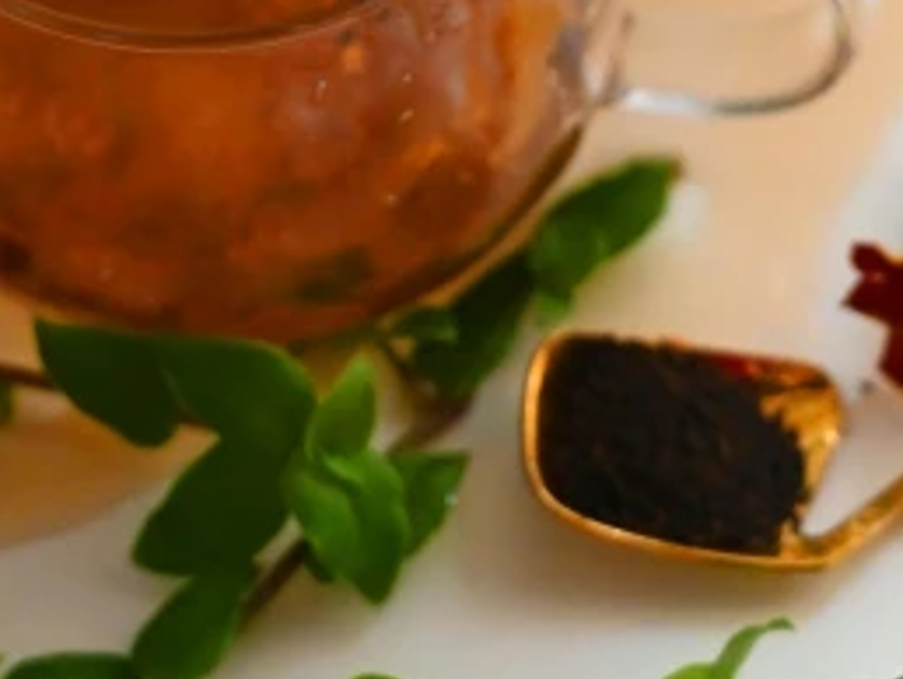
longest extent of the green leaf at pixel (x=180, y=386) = 30 mm.
